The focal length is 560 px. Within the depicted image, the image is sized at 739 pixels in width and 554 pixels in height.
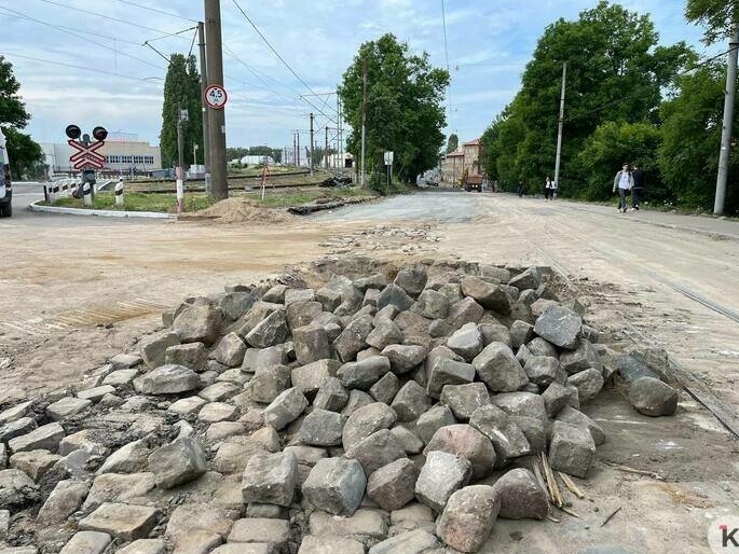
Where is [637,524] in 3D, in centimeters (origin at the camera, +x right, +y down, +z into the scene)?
(117, 109, 247)

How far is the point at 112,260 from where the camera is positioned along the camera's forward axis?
9.09 m

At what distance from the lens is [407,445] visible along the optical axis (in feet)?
9.75

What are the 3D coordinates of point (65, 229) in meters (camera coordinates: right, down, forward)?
(-7.65, -1.21, 14.24)

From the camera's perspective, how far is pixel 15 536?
2518 millimetres

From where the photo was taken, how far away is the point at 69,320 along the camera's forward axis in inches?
222

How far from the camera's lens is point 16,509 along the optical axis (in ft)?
8.95

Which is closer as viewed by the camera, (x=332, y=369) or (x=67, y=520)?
(x=67, y=520)

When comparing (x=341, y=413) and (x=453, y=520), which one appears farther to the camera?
(x=341, y=413)

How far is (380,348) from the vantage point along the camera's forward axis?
3.76 metres

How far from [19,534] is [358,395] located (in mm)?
1795

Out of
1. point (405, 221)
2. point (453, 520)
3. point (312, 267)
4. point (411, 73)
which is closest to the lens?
point (453, 520)

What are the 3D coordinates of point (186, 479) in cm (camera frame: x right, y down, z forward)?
(-91, 100, 281)

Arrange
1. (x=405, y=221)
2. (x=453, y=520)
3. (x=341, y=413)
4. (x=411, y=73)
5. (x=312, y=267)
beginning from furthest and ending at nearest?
(x=411, y=73)
(x=405, y=221)
(x=312, y=267)
(x=341, y=413)
(x=453, y=520)

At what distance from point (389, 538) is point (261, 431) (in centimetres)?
114

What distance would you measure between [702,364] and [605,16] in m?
51.4

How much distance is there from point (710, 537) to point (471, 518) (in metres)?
1.02

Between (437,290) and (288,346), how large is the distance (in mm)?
1426

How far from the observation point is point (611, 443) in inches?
125

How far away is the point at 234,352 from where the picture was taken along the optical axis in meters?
4.36

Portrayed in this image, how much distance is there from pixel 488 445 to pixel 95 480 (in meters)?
1.97

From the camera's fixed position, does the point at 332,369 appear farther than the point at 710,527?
Yes

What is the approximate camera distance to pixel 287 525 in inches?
98.3
